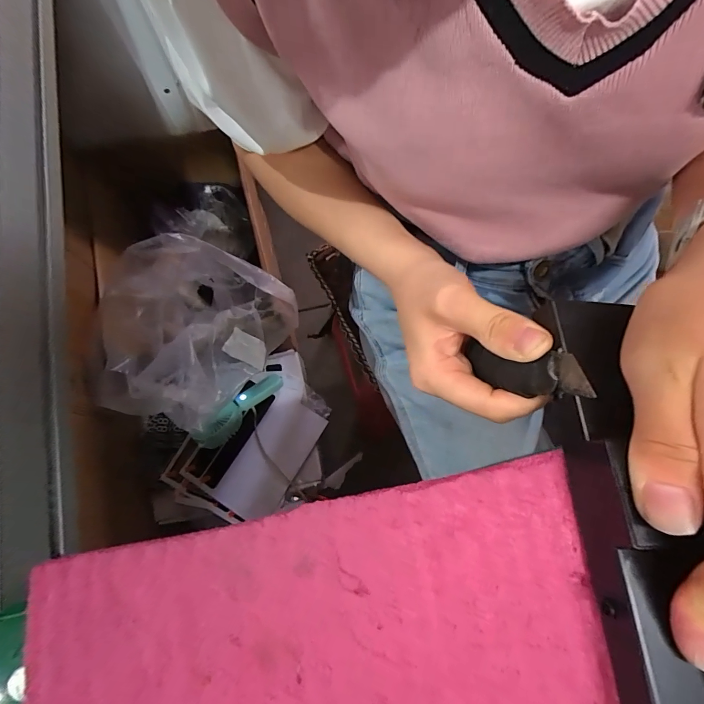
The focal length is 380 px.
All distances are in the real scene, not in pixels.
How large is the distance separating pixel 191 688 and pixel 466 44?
295mm

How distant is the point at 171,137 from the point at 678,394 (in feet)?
3.045

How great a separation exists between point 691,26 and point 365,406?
872 millimetres

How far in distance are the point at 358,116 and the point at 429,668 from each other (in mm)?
267

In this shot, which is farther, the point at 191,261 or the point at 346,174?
the point at 191,261

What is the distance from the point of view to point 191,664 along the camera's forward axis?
0.147m

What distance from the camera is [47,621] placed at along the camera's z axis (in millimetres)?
151

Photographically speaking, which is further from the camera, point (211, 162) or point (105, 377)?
point (211, 162)

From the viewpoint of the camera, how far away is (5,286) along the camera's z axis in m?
0.225

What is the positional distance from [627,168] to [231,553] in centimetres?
29.8

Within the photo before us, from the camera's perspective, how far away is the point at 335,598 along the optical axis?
0.152 meters

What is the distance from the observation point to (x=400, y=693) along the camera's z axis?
0.144m

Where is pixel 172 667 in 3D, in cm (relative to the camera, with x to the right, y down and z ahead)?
(-6.9, 12.1, 14.6)

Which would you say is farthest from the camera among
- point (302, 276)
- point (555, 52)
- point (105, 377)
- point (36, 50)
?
point (302, 276)

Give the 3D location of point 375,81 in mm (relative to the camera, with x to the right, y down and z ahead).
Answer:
(12, -140, 197)

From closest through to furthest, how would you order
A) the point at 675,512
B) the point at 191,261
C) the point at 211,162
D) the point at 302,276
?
the point at 675,512 < the point at 191,261 < the point at 211,162 < the point at 302,276

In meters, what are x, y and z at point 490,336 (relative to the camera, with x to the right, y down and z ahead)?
(0.069, -0.008, 0.191)

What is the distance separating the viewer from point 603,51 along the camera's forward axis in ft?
0.548

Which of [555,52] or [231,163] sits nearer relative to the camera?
[555,52]

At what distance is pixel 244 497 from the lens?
0.754 m

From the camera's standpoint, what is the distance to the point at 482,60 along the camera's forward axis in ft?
0.598

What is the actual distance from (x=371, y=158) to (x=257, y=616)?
0.807ft

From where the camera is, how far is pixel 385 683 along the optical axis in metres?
0.145
